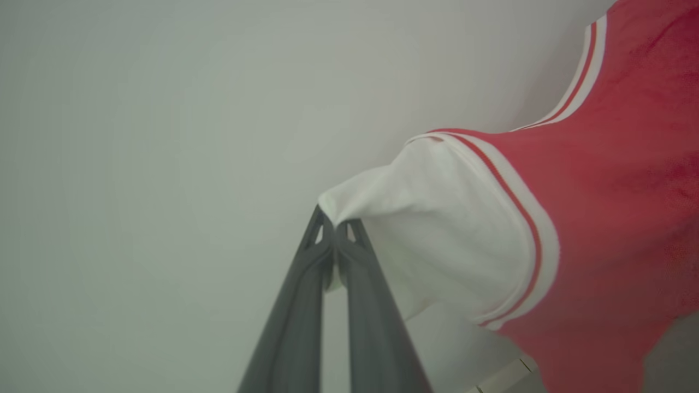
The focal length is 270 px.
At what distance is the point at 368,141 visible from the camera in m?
0.289

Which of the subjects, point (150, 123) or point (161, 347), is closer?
point (150, 123)

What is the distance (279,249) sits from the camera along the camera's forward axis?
32.2 centimetres

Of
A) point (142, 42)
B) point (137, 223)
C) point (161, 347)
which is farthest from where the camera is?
point (161, 347)

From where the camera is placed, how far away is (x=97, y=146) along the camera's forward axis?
0.871ft

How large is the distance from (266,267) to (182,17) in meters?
0.276

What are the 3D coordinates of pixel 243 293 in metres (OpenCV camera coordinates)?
(-0.134, 0.134, 0.339)

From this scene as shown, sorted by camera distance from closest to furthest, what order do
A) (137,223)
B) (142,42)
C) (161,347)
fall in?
1. (142,42)
2. (137,223)
3. (161,347)

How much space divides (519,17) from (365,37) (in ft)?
0.518

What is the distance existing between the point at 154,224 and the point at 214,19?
0.743 ft

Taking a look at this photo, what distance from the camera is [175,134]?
26.9 cm

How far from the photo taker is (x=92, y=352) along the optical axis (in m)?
0.350

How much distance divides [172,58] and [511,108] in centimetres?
35.0

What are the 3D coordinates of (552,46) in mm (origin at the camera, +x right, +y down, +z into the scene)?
(214, -149, 271)

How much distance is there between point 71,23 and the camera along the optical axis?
22.9 centimetres

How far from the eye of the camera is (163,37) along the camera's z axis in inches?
9.52

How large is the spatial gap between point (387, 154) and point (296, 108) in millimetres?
109

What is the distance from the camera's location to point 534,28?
0.265 metres

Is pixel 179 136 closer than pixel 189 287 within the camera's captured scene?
Yes

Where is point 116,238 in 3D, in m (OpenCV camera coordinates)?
(-0.268, 0.058, 0.298)

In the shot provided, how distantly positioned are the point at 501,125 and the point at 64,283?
0.554 metres

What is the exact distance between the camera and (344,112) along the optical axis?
0.277 meters

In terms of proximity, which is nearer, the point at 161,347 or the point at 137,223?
the point at 137,223
